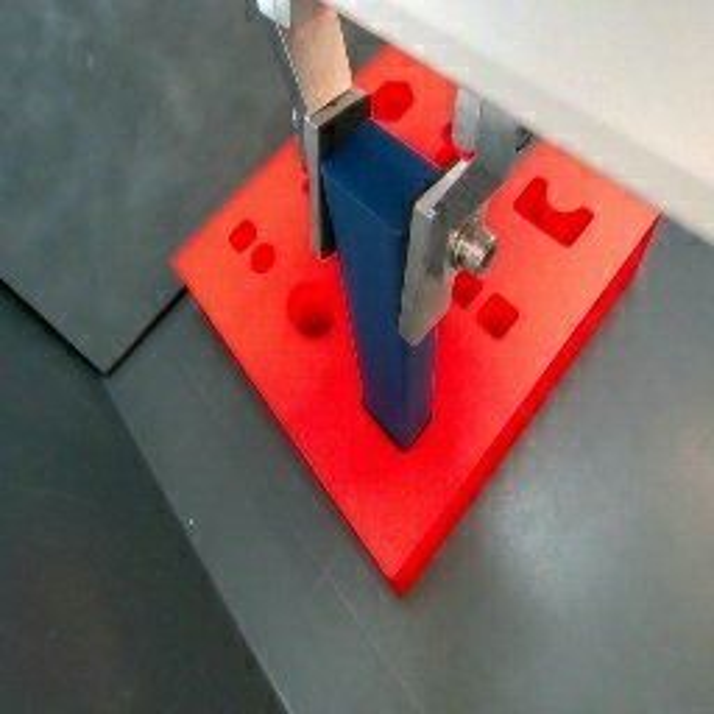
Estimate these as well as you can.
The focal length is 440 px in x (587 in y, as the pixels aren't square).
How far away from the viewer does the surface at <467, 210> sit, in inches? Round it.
4 inches
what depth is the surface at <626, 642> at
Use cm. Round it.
22 centimetres
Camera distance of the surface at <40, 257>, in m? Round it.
0.33 metres
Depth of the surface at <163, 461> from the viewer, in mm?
314 millimetres
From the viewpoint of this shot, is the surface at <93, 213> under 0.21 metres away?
no
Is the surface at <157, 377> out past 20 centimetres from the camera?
yes
